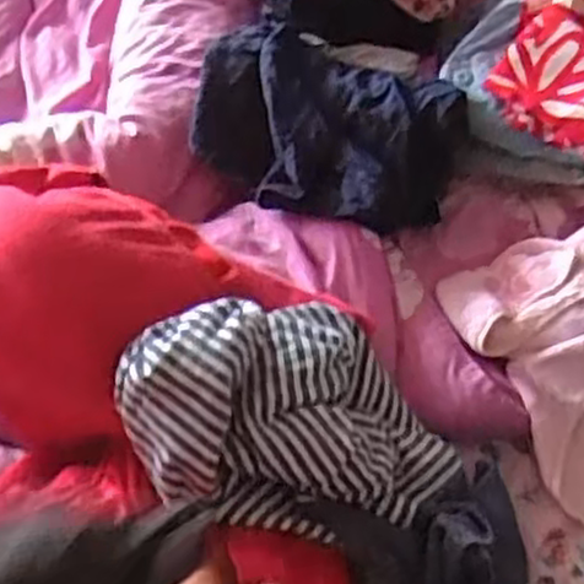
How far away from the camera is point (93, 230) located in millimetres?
676

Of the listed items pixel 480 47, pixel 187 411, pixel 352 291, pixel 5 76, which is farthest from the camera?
pixel 5 76

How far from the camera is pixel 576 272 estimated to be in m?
0.77

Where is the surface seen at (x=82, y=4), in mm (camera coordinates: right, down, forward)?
(-235, -324, 1053)

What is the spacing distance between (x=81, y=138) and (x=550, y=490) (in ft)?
1.67

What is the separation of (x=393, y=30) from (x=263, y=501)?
54.3cm

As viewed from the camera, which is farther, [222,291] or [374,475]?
[222,291]

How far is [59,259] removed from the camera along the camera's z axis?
0.65 meters

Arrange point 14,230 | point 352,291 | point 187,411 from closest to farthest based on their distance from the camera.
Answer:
point 187,411
point 14,230
point 352,291

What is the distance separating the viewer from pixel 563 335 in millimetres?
753

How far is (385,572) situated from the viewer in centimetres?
62.3

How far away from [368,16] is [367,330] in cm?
38.8

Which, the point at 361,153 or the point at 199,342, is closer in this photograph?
the point at 199,342

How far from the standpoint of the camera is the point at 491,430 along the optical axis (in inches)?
29.83

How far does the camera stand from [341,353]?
683 mm

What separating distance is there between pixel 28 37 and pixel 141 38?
16.5 cm

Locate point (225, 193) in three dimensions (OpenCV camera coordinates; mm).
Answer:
(-61, -90, 847)

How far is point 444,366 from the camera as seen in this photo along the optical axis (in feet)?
2.46

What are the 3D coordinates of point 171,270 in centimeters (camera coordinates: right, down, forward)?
(-8.9, -1.6, 68.5)

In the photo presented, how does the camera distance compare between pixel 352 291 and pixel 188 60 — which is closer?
pixel 352 291

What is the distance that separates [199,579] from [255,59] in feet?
1.89

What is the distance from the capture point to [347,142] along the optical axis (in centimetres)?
82.6

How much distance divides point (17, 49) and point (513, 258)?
586 mm
